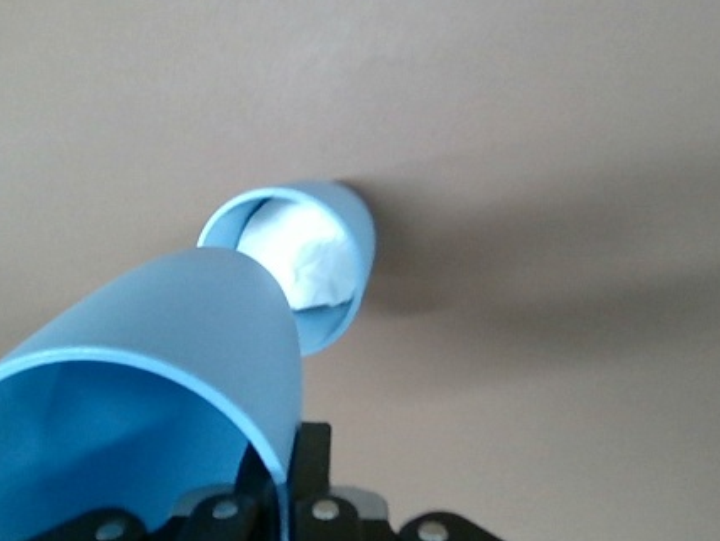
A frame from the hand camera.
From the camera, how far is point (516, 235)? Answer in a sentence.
Point (516, 235) sits about 37 cm away.

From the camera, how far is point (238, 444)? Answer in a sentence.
Point (238, 444) sits about 20 cm away.

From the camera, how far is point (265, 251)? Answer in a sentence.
Point (265, 251) sits about 35 cm away.

